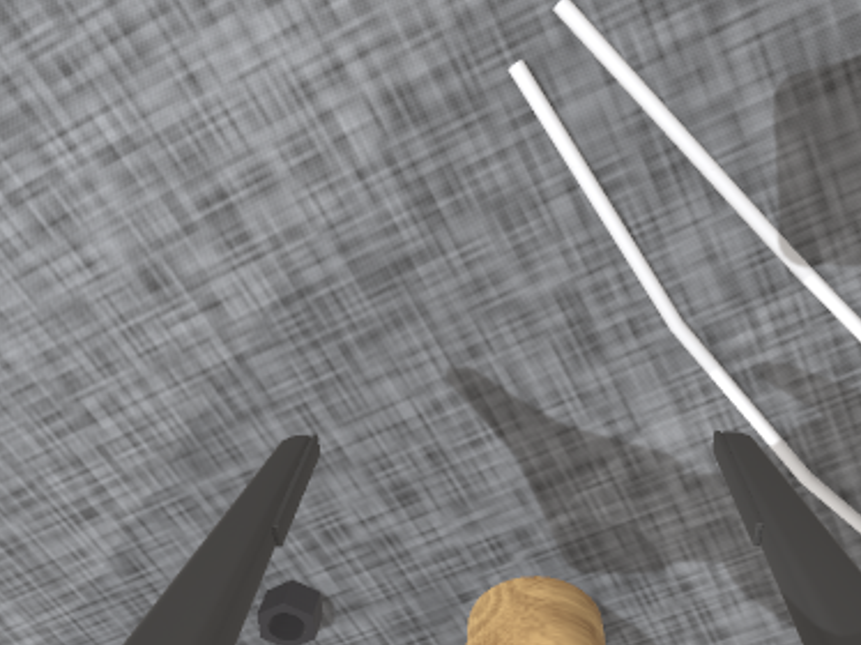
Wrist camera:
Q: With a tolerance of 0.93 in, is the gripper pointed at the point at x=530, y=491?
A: No
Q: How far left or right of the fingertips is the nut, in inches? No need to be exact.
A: left 3
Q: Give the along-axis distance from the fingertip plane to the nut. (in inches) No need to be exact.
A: 2
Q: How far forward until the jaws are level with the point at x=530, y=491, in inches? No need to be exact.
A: 2
